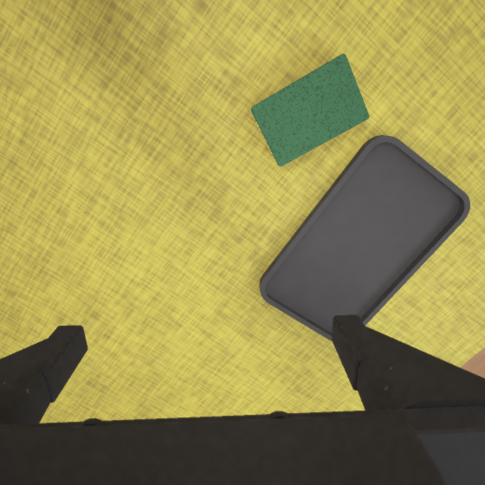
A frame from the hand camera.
The end effector points straight at the surface at (192,29) after shifting 33mm left and 150mm up.
Along the camera's viewing axis, the tray at (365,236) is 417mm out.
The TCP, moving up or down in the tool frame to center on the sponge at (310,111), needs to go 73mm up.
In the gripper frame, the vertical correction needed to align with the surface at (123,28) is 151mm up.
The tray at (365,236) lies to the gripper's right.
The lateral move that lines the hand up with the sponge at (310,111) is 85mm right.
The off-center distance of the surface at (321,315) from the gripper centerline is 124mm right.
The side offset from the fingertips to the surface at (123,28) works out to 103mm left.
